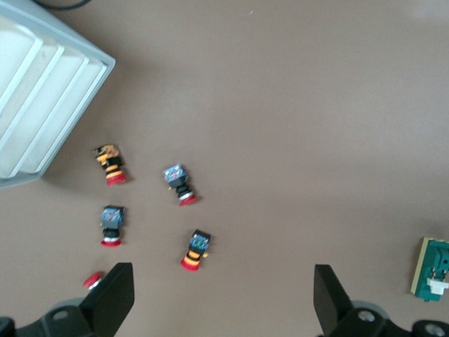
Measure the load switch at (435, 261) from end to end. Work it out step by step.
Physical size ≈ 12.6 cm
Opposite edges: (425, 300), (442, 240)
Apparent size = √((442 − 425)² + (300 − 240)²) = 62 px
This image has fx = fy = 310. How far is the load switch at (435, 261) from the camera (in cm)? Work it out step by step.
Depth = focal length × physical size ÷ apparent size = 310 × 12.6 ÷ 62 = 63.0 cm
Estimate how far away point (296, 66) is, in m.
0.583
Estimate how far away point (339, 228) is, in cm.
62.2
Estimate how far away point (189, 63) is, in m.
0.585
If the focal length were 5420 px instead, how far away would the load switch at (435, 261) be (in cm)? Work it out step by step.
Depth = focal length × physical size ÷ apparent size = 5420 × 12.6 ÷ 62 = 1101.5 cm
